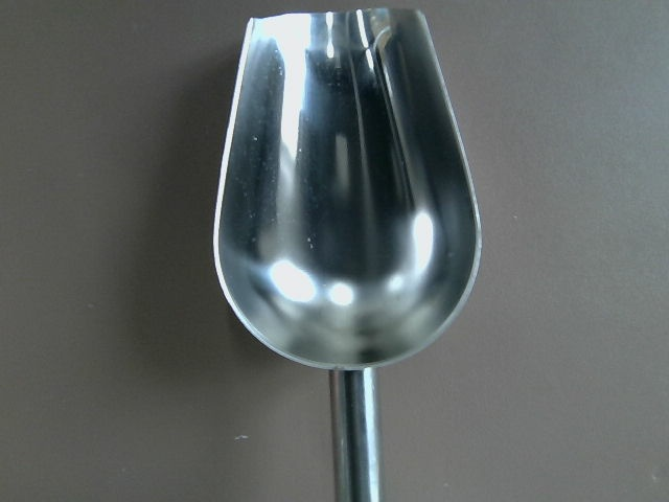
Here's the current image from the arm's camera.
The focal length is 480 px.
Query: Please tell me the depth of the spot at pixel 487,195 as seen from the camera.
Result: 21 centimeters
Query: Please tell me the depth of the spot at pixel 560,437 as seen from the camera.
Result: 22 centimeters
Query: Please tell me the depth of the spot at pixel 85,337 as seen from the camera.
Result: 22 centimeters
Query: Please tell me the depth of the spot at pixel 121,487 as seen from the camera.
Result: 23 centimeters
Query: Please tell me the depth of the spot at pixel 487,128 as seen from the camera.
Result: 21 centimeters
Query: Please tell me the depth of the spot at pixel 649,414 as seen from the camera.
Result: 22 centimeters
